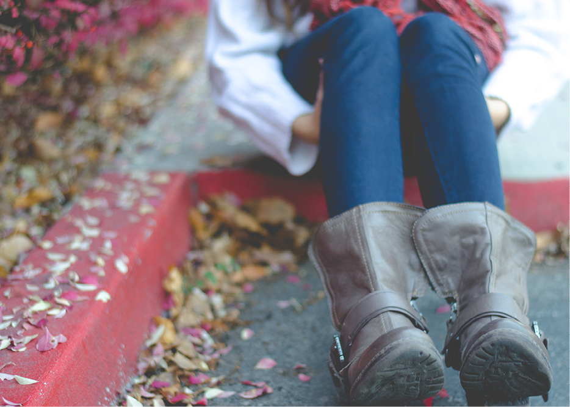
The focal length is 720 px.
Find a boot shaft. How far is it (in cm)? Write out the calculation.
Location: (367, 255)
Opposite edges: (324, 285), (423, 210)
Size in pixels = √((423 - 324)² + (285 - 210)²) = 124 px
Physical size ≈ 15.6 cm
Depth = focal length · physical size / size in pixels = 720 · 15.6 / 124 = 90.6 cm
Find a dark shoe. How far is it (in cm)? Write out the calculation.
Location: (484, 299)
Opposite edges: (457, 204), (514, 398)
Size in pixels = √((514 - 457)² + (398 - 204)²) = 202 px
Physical size ≈ 24.8 cm
Depth = focal length · physical size / size in pixels = 720 · 24.8 / 202 = 88.4 cm
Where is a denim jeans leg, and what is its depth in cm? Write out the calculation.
Location: (355, 106)
Opposite edges: (342, 14), (366, 201)
Size in pixels = √((366 - 342)² + (201 - 14)²) = 189 px
Physical size ≈ 25.3 cm
Depth = focal length · physical size / size in pixels = 720 · 25.3 / 189 = 96.4 cm
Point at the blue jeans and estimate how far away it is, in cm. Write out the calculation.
Location: (376, 110)
Opposite edges: (314, 31), (503, 207)
Size in pixels = √((503 - 314)² + (207 - 31)²) = 258 px
Physical size ≈ 34.5 cm
Depth = focal length · physical size / size in pixels = 720 · 34.5 / 258 = 96.3 cm
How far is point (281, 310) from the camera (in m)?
1.157
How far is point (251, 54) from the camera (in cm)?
119.1
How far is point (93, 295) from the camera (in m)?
0.961
